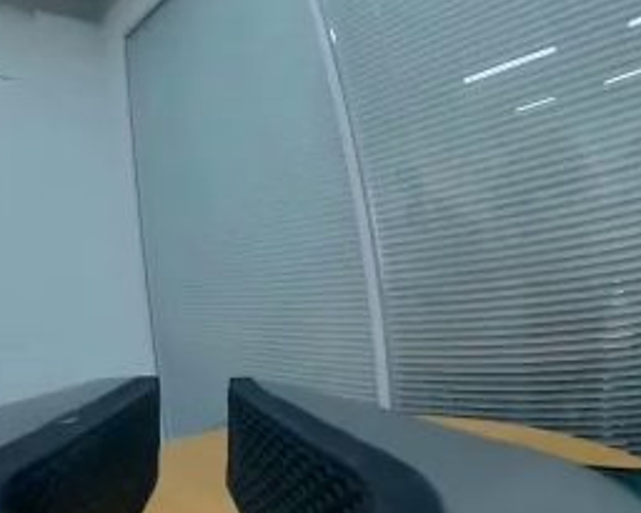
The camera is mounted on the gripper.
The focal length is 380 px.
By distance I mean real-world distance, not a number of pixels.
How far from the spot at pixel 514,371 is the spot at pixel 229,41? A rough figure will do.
140 centimeters.

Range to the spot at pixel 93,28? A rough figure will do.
176 centimeters.

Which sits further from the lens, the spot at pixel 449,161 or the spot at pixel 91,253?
The spot at pixel 91,253.

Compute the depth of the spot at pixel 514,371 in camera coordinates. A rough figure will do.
92 centimeters.

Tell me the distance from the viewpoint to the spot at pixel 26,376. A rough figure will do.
132 centimeters.

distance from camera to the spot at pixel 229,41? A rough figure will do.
128 centimeters.

